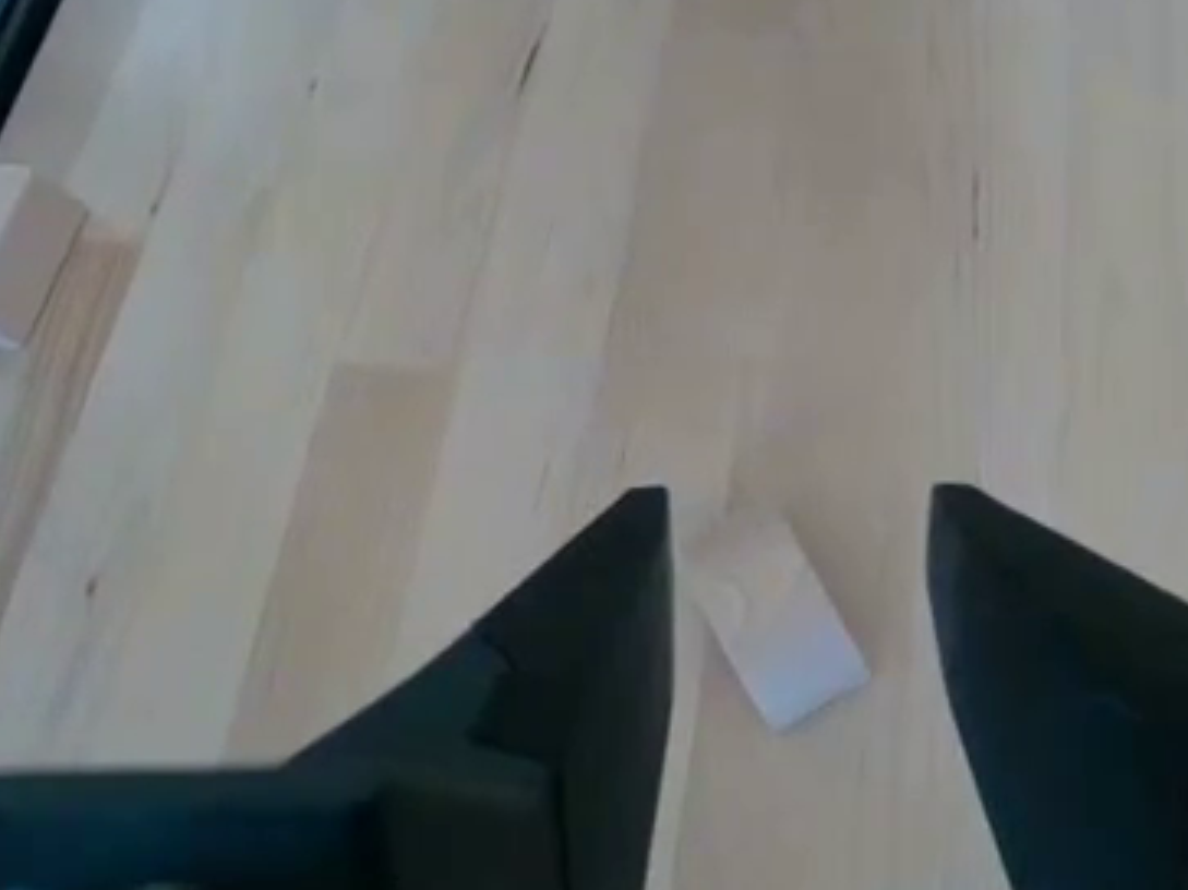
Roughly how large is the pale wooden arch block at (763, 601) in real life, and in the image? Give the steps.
Actual size ≈ 5.8 cm
Edges: (717, 520), (823, 708)
Size in the image = √((823 − 717)² + (708 − 520)²) = 216 px
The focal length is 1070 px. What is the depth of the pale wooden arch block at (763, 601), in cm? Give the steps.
Depth = focal length × actual size / size in the image = 1070 × 5.8 / 216 = 28.7 cm
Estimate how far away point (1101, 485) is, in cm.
30.0
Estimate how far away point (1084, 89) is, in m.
0.350
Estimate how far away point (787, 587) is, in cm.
27.9
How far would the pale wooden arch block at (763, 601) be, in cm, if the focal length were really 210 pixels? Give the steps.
Depth = focal length × actual size / size in the image = 210 × 5.8 / 216 = 5.6 cm
